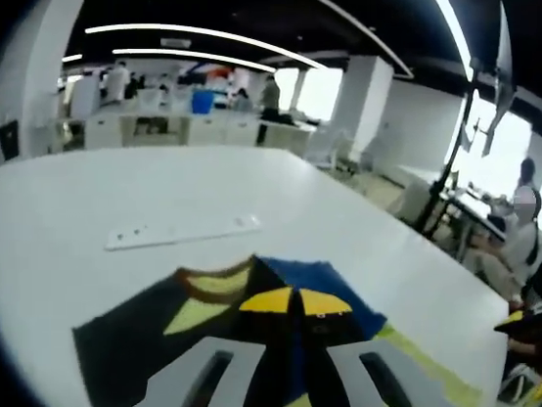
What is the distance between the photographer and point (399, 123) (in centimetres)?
383.1

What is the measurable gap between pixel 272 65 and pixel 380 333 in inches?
286.07

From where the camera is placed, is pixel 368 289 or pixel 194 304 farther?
pixel 368 289

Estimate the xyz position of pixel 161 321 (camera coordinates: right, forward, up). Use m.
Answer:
(-0.131, 0.190, -0.134)

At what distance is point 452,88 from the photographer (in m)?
2.584

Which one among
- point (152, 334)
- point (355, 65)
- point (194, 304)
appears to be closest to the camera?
point (152, 334)

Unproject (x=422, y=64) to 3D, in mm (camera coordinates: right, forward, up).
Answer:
(2790, 2521, 2729)

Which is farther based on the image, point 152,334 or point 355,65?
point 355,65

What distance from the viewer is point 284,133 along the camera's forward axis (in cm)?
314.6

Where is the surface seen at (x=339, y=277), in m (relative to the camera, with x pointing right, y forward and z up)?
(0.110, 0.311, -0.121)

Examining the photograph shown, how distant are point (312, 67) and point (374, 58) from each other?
7.709 feet

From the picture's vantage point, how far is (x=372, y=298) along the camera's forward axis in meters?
0.281

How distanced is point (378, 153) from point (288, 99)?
3.166m

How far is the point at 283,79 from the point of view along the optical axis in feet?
18.680

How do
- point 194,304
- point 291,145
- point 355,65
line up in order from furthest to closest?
point 355,65 > point 291,145 > point 194,304

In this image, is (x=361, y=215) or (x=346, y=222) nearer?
(x=346, y=222)

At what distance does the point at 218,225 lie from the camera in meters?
0.391

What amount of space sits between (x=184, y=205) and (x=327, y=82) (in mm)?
5616

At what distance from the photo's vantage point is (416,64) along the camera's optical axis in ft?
8.691

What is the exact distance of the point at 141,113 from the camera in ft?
5.260

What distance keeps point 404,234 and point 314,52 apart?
566.9cm

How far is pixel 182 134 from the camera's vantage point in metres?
2.271

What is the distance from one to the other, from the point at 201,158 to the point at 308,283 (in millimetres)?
591
